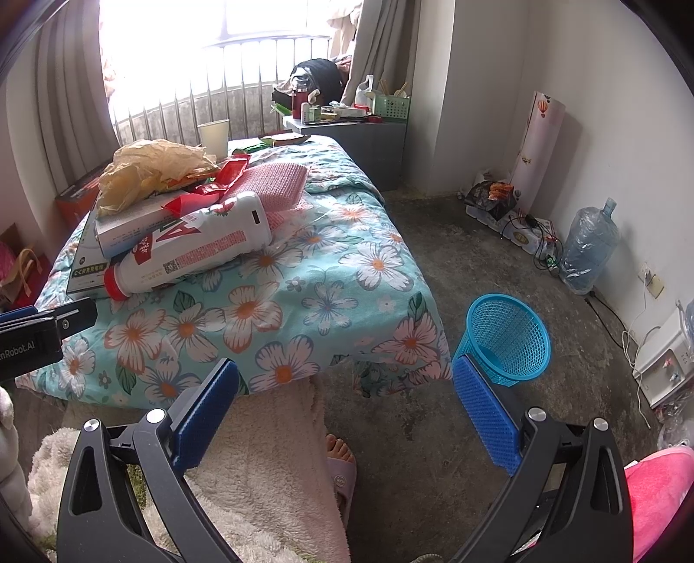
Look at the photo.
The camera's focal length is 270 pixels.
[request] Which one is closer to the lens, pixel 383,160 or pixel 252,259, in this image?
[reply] Pixel 252,259
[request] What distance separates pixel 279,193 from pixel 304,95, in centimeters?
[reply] Around 117.8 cm
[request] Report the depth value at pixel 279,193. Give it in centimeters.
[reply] Around 28.8 cm
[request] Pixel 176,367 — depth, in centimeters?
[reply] Around 19.6 cm
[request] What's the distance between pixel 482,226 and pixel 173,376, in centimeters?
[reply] Around 145.1 cm
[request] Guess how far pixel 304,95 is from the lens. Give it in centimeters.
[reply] Around 108.4 cm
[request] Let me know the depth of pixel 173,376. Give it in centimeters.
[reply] Around 19.4 cm
